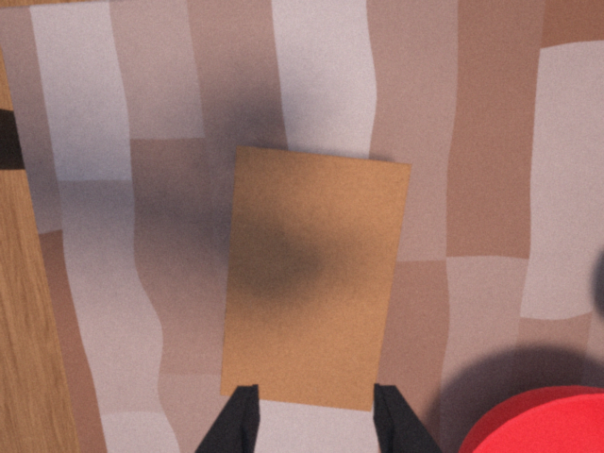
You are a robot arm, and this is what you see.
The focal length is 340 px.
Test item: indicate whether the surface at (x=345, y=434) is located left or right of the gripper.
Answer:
right
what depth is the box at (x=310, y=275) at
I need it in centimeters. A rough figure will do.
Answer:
19 cm
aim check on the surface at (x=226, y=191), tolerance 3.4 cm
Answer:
no
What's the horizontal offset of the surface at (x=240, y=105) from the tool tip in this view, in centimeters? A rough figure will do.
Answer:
left: 5 cm
